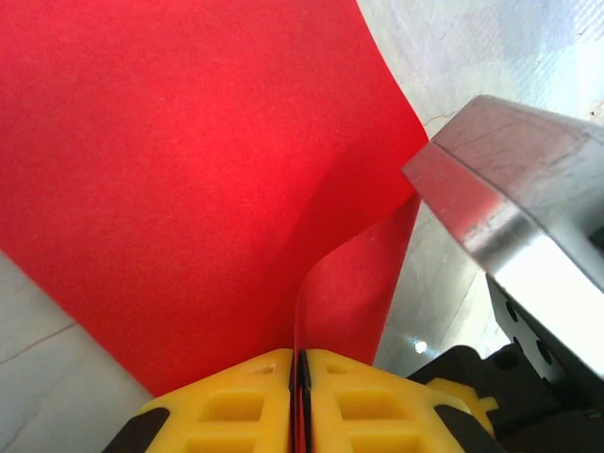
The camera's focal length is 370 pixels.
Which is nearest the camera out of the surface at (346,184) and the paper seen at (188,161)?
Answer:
The paper seen at (188,161).
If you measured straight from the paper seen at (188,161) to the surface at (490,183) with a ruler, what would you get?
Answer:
Approx. 6 centimeters.
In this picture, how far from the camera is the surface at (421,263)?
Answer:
Approx. 14 centimeters.
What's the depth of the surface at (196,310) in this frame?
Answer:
Approx. 8 centimeters.
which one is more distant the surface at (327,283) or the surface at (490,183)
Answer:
The surface at (327,283).
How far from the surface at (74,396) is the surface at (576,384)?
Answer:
Approx. 11 centimeters.
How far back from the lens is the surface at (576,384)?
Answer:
Approx. 9 centimeters.
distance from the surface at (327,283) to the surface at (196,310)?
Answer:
Approx. 4 centimeters.
